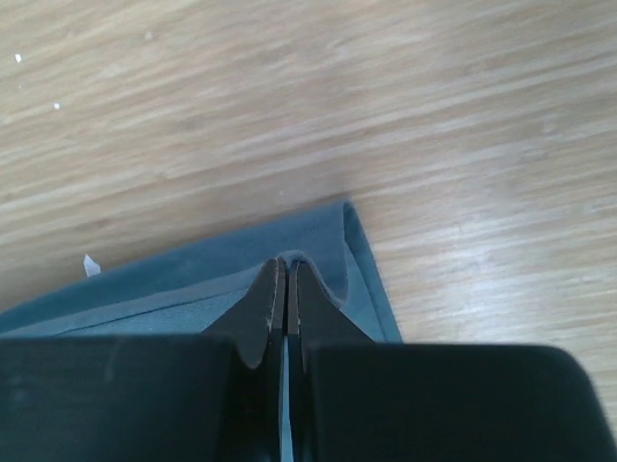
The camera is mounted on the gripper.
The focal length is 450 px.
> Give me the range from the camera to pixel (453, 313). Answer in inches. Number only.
8.8
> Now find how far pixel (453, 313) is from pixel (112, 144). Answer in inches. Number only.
8.0
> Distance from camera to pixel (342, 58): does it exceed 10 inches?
Nope
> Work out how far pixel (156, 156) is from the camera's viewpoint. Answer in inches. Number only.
9.6
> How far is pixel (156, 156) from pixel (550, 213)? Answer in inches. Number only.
7.9
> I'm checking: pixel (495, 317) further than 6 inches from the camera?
Yep
